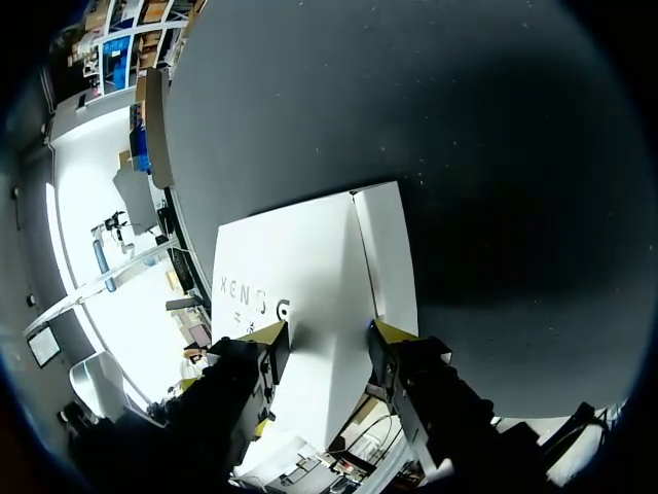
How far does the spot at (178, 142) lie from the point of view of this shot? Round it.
I'd say 40 cm.
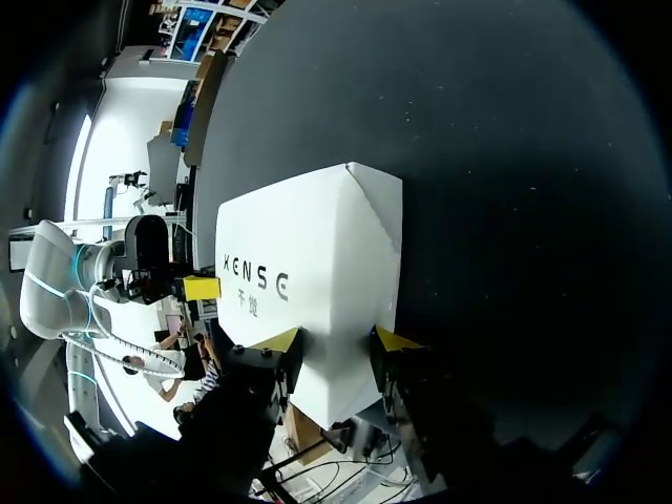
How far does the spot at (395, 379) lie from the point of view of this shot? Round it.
I'd say 7 cm.
